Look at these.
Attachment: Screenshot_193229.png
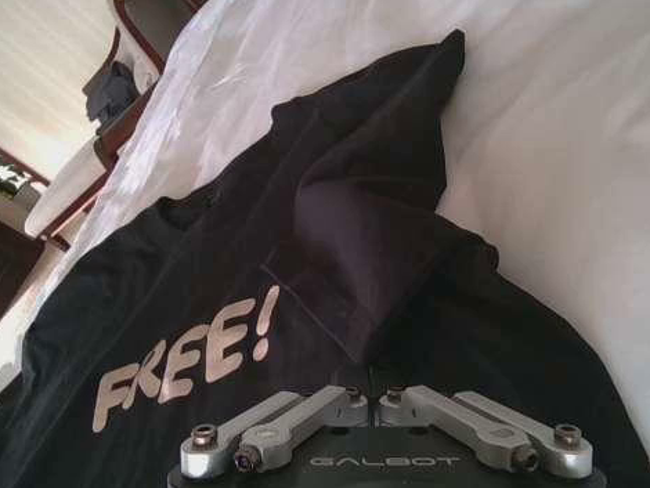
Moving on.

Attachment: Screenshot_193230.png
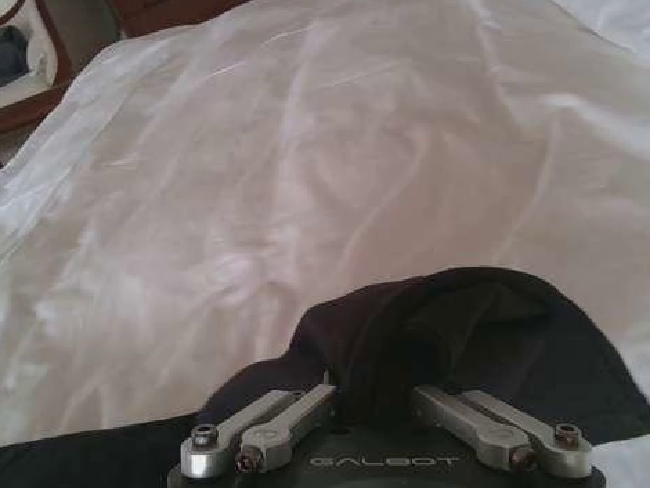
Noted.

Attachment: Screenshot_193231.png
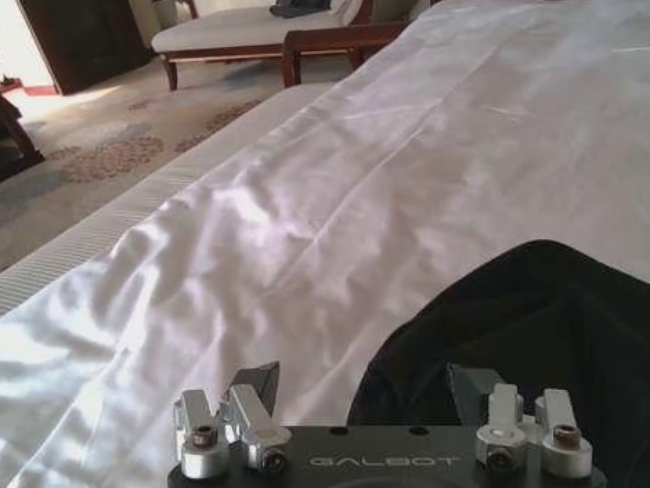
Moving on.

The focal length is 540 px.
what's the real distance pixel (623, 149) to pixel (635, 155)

0.020 m

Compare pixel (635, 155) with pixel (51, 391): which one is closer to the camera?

Pixel (51, 391)

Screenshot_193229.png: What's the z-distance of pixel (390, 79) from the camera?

0.375 m

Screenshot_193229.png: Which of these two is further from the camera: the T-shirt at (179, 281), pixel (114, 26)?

Pixel (114, 26)

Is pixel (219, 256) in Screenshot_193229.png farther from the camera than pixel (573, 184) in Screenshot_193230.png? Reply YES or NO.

NO

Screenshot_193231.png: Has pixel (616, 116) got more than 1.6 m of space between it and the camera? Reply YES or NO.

NO

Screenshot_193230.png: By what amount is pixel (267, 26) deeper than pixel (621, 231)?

0.760 m

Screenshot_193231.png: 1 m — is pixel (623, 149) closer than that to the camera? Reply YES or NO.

YES

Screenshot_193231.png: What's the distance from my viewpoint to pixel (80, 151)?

3.113 m

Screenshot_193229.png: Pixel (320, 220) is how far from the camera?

0.287 m

